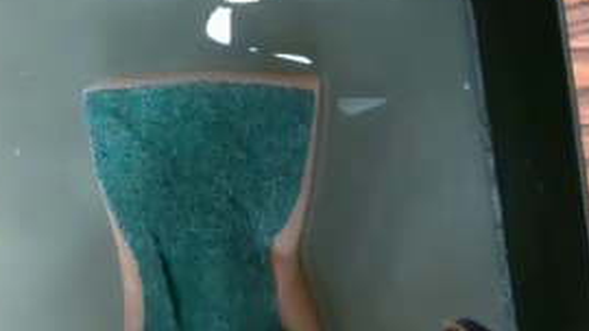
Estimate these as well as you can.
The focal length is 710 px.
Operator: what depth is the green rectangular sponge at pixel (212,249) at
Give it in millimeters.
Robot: Approximately 162 mm.
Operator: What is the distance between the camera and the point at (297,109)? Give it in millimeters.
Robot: Approximately 159 mm.
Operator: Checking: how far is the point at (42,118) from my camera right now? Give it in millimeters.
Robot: Approximately 184 mm.
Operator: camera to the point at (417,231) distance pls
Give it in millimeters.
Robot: Approximately 192 mm.
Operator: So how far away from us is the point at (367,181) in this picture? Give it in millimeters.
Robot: Approximately 189 mm.
